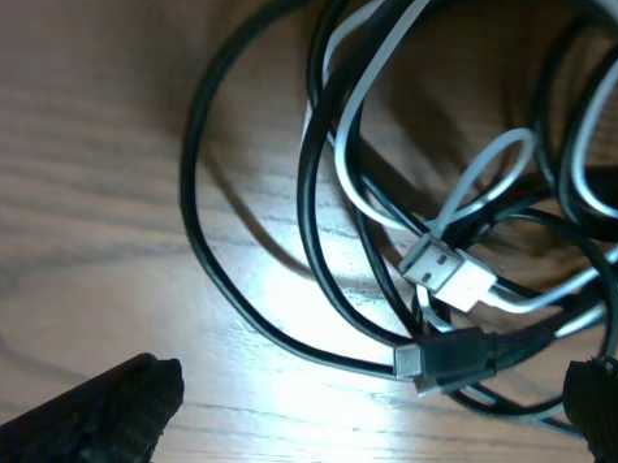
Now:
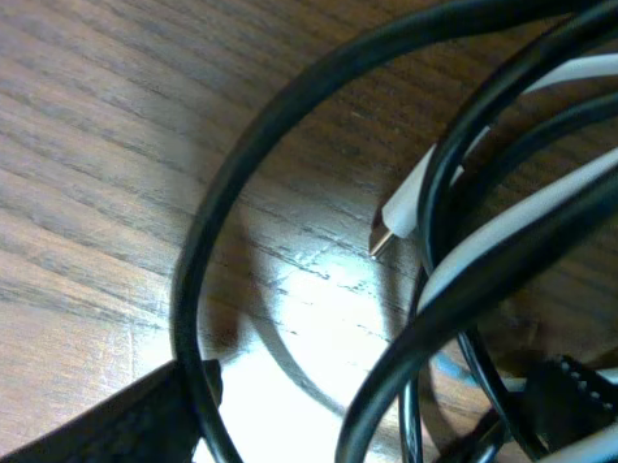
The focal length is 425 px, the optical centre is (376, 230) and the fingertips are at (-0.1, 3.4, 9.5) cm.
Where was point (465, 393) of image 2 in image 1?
[404, 230]
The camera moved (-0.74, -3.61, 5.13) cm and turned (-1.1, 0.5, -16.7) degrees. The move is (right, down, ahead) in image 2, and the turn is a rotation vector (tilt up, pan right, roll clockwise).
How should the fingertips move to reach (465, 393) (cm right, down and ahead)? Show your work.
Match in image 1: (404, 230)
Lens distortion: small
With the camera's turn undone = (404, 230) rotated by (1.1, -0.5, 16.7) degrees = (400, 229)
Disparity in y = 229 - 393 = -164 px
Pixels from centre = 229 - 230 = -1 px
Depth = (focal length × move down - pixels from centre × move ahead) / disparity = (425 × (-3.61) - (-1) × 5.13) / (-164) = (-1534.25 - (-5.13)) / (-164) = -1529.12 / (-164) = 9.3 cm
Right of the camera = (x - centre x) × depth / focal length = (465 - 376) × 9.3 / 425 = 1.9 cm
Down from the camera = (y - centre y) × depth / focal length = (393 - 230) × 9.3 / 425 = 3.6 cm
From the fingertips = (right, down, depth) - fingertips = (1.9, 3.6, 9.3) - (-0.1, 3.4, 9.5) = (2.0, 0.2, -0.2) cm
Would closing now pinch that exact spot? maybe
